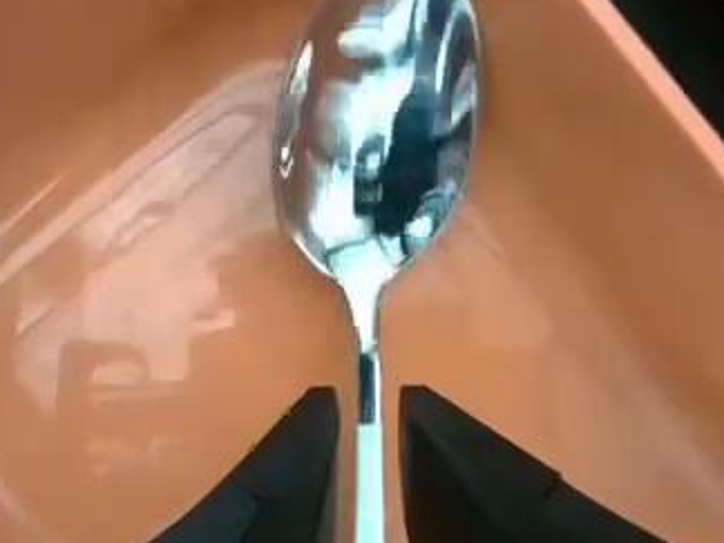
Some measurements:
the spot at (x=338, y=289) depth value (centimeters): 13.7
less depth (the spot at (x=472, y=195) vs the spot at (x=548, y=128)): spot at (x=548, y=128)
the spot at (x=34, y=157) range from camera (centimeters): 12.2
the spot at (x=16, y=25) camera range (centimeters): 9.1
